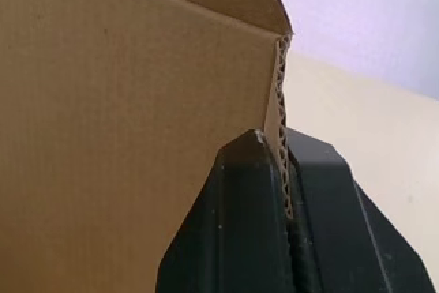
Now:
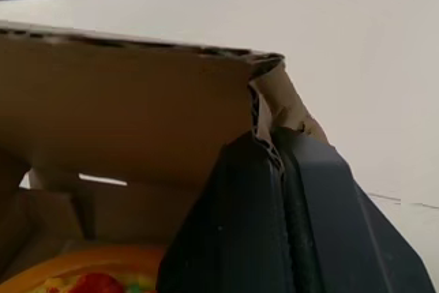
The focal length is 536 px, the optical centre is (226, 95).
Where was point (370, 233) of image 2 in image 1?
on the gripper
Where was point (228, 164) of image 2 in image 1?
on the gripper
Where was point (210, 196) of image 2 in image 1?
on the gripper
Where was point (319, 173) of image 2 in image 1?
on the gripper
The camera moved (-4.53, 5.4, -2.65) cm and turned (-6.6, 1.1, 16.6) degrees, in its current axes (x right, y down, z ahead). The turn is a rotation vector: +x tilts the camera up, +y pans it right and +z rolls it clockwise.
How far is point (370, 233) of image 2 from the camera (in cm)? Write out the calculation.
In image 1: it moves with the camera, so can't triangulate
Depth ≈ 6.7 cm
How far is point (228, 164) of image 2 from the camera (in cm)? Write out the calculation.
In image 1: it moves with the camera, so can't triangulate
Depth ≈ 7.7 cm
